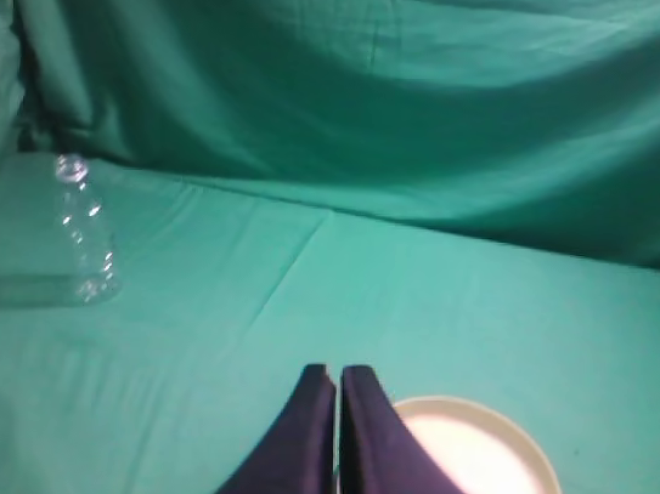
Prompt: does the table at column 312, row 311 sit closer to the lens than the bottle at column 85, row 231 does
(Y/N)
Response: Y

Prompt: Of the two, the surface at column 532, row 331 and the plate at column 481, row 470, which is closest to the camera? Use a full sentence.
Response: Of the surface at column 532, row 331 and the plate at column 481, row 470, the one in front from the camera's view is the plate at column 481, row 470.

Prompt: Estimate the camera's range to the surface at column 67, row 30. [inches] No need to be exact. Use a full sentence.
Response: Seen from the camera, the surface at column 67, row 30 lies at a depth of 36 in.

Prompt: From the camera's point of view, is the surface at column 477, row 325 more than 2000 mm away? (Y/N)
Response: N

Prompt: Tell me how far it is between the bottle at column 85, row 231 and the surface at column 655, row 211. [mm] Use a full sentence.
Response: The distance separating the bottle at column 85, row 231 and the surface at column 655, row 211 is roughly 747 mm.

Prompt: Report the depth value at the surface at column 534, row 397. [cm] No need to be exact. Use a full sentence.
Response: From where the picture was taken, the surface at column 534, row 397 is about 60 cm away.

